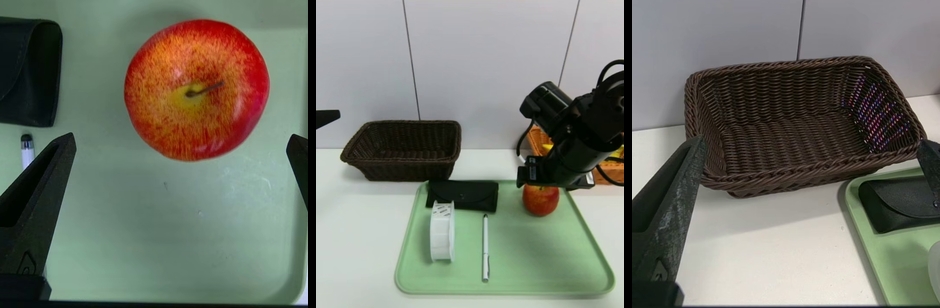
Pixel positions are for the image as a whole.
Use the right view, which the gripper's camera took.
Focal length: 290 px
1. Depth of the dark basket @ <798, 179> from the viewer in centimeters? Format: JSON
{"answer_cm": 33.9}
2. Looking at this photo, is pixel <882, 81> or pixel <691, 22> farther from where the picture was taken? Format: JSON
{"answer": "pixel <882, 81>"}
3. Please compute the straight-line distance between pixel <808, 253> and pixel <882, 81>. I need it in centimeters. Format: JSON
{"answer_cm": 27.4}
